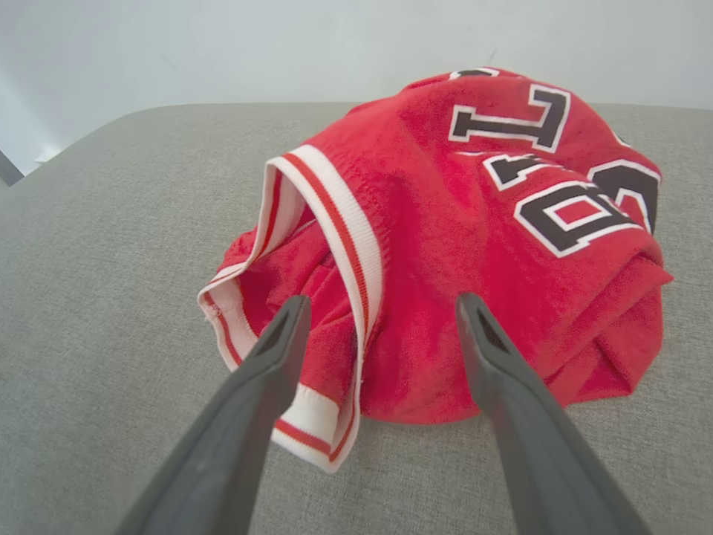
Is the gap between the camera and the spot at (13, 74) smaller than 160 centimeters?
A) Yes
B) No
A) Yes
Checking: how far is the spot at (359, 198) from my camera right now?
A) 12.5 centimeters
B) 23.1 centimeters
A) 12.5 centimeters
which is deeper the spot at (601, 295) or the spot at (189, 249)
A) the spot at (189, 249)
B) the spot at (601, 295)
A) the spot at (189, 249)
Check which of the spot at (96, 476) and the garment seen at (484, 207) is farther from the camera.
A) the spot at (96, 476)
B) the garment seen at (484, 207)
A) the spot at (96, 476)
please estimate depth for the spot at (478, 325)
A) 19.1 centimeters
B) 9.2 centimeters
B) 9.2 centimeters
